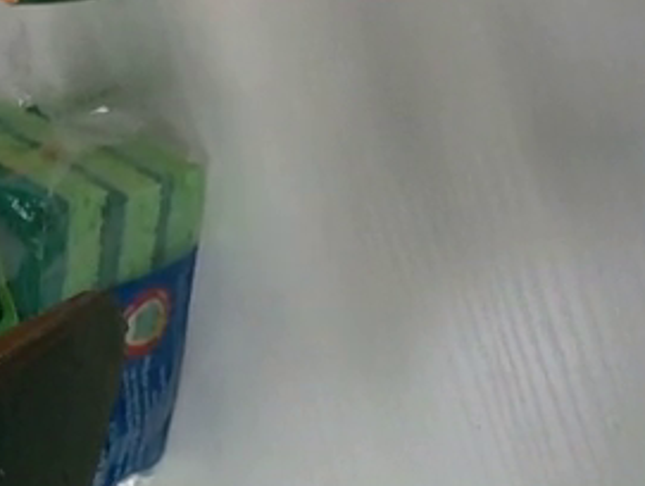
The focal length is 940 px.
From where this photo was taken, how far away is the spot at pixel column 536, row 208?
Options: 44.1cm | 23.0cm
23.0cm
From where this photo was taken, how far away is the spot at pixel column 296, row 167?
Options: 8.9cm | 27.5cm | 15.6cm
27.5cm
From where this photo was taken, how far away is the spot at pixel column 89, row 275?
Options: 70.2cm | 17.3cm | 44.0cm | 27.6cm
27.6cm
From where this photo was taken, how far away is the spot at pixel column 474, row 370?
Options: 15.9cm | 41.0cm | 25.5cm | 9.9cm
25.5cm
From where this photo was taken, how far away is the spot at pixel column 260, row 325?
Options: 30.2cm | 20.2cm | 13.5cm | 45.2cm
30.2cm
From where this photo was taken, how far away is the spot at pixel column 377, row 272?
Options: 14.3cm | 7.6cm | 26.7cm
26.7cm
